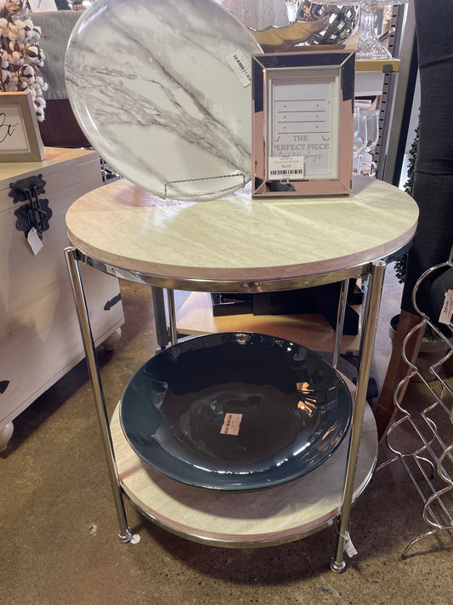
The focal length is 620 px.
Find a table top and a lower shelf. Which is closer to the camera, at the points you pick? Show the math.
Table top: pixel (240, 235), depth ≈ 94.3 cm
Lower shelf: pixel (243, 507), depth ≈ 110.6 cm
Depths: 94.3 < 110.6
Closer to the camera: table top
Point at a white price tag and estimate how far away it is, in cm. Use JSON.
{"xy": [285, 168], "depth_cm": 105.2}
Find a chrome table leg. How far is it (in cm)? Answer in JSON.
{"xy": [359, 403], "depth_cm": 97.5}
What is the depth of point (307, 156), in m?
1.044
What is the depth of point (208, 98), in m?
1.093
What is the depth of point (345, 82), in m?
1.013
